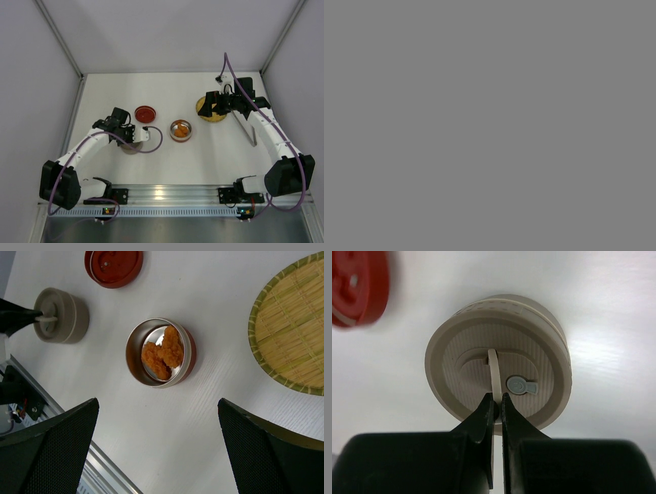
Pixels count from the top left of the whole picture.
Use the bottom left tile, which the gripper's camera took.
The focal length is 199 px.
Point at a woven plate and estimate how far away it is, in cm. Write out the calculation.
Location: (291, 327)
Opposite edges: (285, 267), (285, 385)
Span in pixels = 385 - 267 = 118 px
Physical span ~ 15.6 cm
Distance = focal length * physical span / span in pixels = 199 * 15.6 / 118 = 26.3 cm
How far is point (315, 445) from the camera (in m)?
0.067
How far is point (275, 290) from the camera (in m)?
0.268
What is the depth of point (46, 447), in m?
0.080
